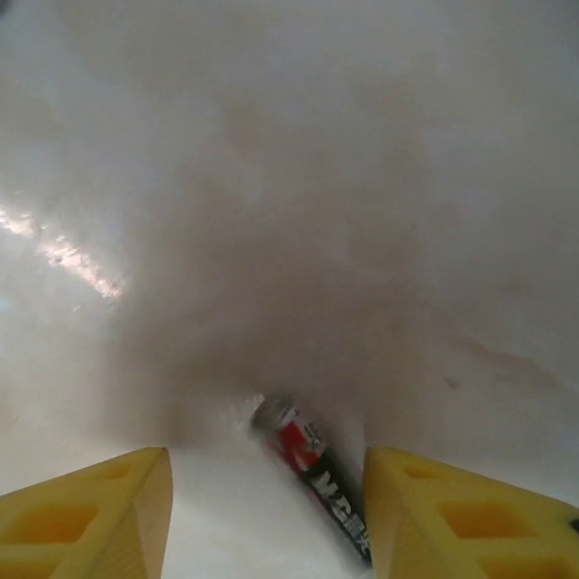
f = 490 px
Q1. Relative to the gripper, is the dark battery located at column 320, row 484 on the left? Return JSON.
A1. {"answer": false}

